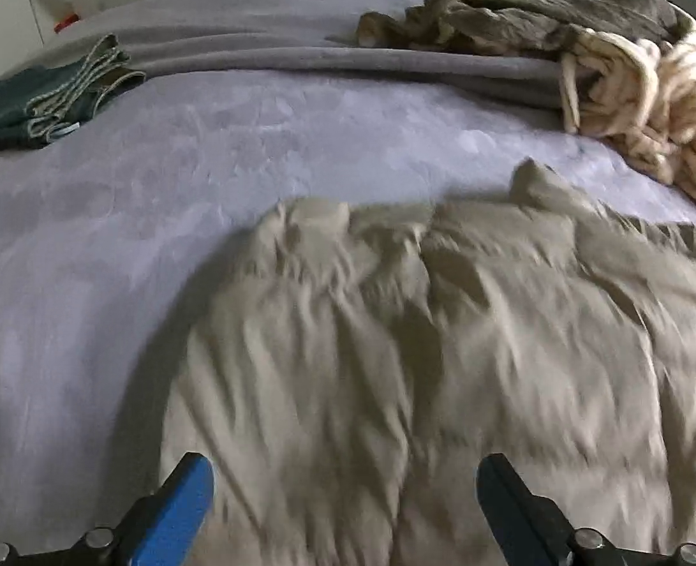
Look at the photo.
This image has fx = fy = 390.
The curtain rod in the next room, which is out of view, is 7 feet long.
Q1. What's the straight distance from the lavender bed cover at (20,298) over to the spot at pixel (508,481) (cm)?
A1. Approximately 30.9 centimeters.

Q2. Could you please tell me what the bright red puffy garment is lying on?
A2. It's beige, on a greyish-purple cover.

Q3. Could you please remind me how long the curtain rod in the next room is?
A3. The curtain rod in the next room is 7 feet long.

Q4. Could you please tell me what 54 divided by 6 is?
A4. 54 divided by 6 is 9.

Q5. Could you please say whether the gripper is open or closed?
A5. The gripper is open, with its two fingers spread apart.

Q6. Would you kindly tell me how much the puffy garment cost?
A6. I'm afraid I can't tell its price from a photo.

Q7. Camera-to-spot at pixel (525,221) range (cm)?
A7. Approximately 21.9 centimeters.

